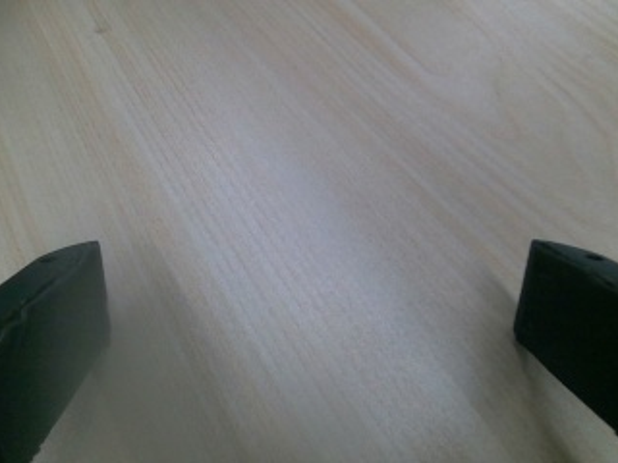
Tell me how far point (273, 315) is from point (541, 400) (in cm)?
6.0

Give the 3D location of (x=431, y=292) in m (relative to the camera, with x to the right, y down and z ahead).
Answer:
(0.029, 0.015, 0.103)

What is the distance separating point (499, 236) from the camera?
111 mm

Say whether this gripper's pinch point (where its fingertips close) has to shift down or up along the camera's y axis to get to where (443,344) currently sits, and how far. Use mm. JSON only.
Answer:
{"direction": "down", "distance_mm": 19}

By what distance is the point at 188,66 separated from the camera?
0.13 m

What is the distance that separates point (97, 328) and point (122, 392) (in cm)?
1.9

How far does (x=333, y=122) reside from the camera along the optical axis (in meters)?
0.12

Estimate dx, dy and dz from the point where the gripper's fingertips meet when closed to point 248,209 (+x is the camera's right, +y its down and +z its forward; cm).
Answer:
(-1.5, -1.2, -0.3)

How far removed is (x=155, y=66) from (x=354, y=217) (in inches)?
3.21

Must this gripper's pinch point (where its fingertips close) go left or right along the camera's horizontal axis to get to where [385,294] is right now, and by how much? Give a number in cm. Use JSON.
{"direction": "right", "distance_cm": 1.9}

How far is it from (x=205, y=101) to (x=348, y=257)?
0.07m

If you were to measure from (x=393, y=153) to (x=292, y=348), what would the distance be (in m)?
0.06

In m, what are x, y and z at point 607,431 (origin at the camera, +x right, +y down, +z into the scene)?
(0.061, 0.041, 0.092)

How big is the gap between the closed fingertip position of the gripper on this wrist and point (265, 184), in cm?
2.2

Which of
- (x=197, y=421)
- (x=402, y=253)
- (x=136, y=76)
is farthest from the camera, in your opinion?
(x=136, y=76)

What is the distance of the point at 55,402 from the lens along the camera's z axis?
0.06 metres

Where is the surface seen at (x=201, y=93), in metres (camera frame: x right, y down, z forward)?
(-0.033, -0.043, 0.127)

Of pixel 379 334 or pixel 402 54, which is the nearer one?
pixel 379 334

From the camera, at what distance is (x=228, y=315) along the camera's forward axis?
0.10m

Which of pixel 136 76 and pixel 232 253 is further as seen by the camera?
pixel 136 76

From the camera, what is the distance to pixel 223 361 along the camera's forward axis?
9.2 centimetres

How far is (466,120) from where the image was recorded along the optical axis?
128 millimetres

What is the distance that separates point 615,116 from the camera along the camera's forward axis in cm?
13.2

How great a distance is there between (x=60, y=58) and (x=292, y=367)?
0.12m

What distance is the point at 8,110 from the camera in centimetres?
12.0

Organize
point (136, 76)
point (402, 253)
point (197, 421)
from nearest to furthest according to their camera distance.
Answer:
point (197, 421), point (402, 253), point (136, 76)

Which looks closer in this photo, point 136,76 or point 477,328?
point 477,328
